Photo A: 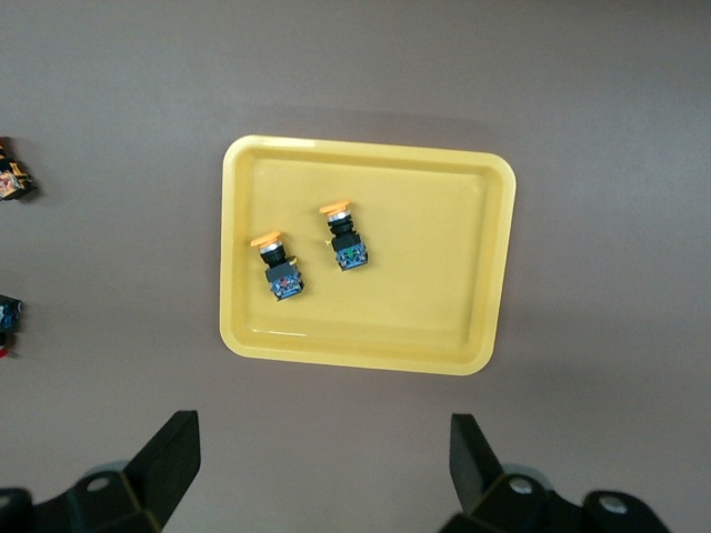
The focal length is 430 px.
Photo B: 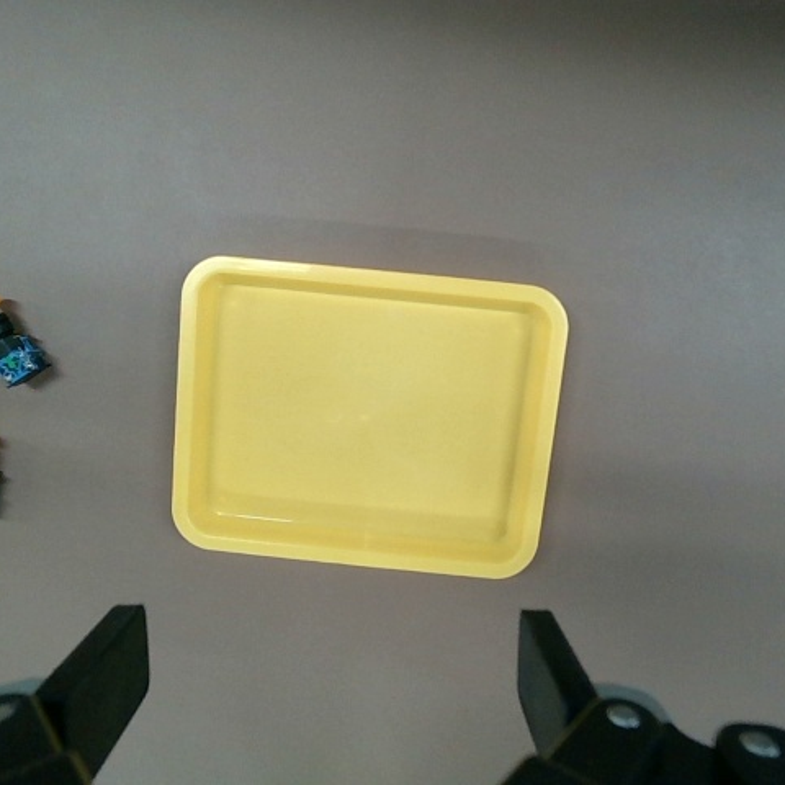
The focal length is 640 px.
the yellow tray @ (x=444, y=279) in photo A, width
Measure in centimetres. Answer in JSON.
{"value_cm": 33}
